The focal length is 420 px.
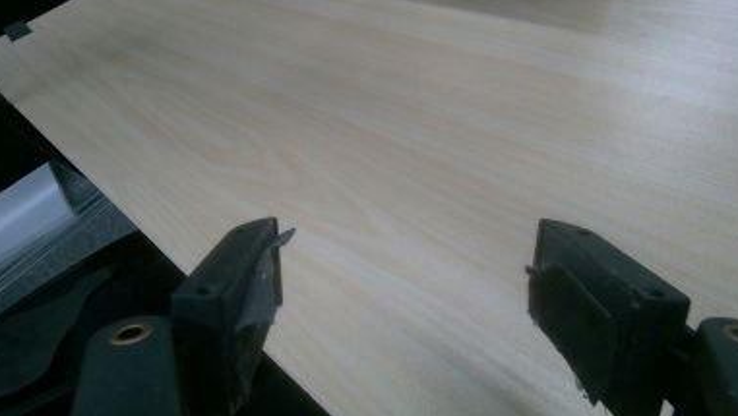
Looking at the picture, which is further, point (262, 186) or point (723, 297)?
point (262, 186)

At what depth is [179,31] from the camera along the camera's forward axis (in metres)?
0.34

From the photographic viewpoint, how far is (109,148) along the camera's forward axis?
25.8cm

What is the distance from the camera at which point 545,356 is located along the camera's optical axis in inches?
5.22

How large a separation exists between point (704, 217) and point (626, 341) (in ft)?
0.38

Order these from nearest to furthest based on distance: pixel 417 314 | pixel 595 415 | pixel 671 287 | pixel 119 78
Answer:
pixel 671 287 < pixel 595 415 < pixel 417 314 < pixel 119 78

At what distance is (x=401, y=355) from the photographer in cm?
14.2

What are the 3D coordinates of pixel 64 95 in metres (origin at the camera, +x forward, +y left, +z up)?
(0.315, 0.229, 0.084)

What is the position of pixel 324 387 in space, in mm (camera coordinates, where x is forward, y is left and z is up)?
(141, 15, -61)

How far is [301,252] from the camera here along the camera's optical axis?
7.01 inches

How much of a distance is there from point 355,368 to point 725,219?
140 millimetres

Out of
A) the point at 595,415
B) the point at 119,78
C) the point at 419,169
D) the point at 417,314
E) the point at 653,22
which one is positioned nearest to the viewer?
the point at 595,415

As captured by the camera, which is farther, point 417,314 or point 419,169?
point 419,169

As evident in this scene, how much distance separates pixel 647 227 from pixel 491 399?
0.283 ft

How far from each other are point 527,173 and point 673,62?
3.88 inches

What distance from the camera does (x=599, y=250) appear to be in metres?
0.08

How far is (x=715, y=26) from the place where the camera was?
213 millimetres

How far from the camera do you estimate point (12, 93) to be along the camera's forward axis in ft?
1.10

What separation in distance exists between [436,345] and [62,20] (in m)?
0.48

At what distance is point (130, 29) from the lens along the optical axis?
0.36 metres

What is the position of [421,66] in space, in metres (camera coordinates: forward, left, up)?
(0.242, -0.030, 0.081)

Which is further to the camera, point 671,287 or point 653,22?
point 653,22

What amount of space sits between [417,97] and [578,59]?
0.278 ft
